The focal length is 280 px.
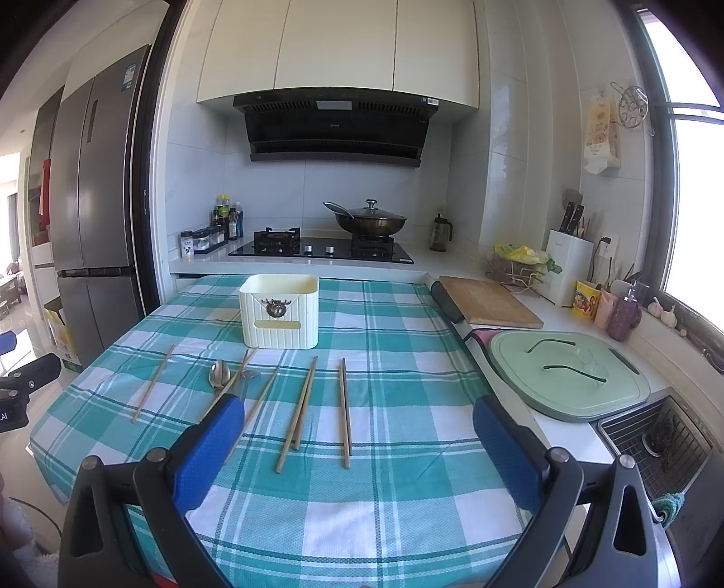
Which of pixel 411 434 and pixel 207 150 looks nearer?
pixel 411 434

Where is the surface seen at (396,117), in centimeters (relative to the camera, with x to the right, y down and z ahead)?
(18.1, -90.3, 104.3)

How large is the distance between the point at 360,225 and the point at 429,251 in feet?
1.360

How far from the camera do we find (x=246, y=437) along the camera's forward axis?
343 mm

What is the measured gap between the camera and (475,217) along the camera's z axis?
3.397 ft

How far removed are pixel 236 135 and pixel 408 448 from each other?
5.400 feet

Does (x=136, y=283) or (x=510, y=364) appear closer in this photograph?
(x=510, y=364)

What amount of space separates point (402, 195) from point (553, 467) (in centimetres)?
150.7

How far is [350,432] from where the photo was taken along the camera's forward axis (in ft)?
1.218

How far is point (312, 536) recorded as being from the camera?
0.221 meters

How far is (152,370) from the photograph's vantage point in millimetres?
433

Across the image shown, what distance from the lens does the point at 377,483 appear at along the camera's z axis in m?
0.296

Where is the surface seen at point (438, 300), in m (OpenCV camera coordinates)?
(0.235, -0.036, 0.786)

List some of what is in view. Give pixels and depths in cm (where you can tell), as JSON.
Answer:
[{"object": "yellow tin", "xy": [587, 299], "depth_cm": 66.5}, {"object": "range hood", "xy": [335, 124], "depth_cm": 108.2}, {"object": "refrigerator", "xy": [129, 76]}]

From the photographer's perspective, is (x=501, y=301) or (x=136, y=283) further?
(x=136, y=283)

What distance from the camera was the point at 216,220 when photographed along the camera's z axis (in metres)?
1.251

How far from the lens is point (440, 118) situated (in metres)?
1.137

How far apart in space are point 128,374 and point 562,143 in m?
1.455
